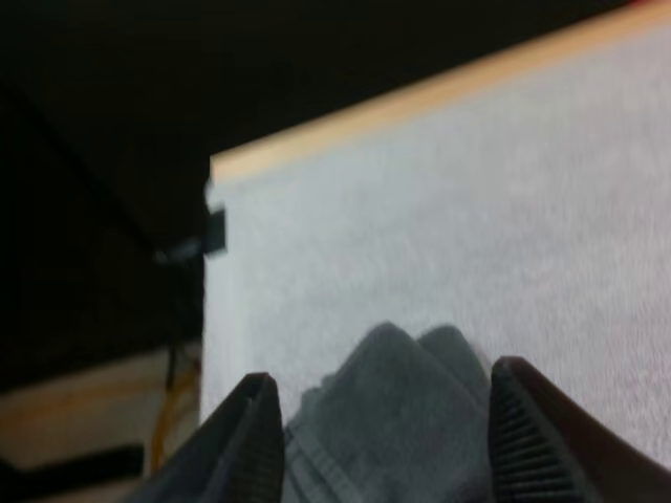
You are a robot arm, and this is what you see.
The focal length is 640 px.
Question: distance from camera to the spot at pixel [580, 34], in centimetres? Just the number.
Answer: 66.5

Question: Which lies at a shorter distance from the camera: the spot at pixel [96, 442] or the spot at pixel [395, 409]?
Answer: spot at pixel [395, 409]

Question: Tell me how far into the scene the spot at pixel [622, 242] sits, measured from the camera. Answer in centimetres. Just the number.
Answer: 51.7

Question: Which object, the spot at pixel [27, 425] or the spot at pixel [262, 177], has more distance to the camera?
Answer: spot at pixel [27, 425]

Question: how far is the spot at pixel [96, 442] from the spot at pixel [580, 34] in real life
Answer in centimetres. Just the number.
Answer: 151.1

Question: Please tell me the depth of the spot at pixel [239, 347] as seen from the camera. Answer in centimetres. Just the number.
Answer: 60.5

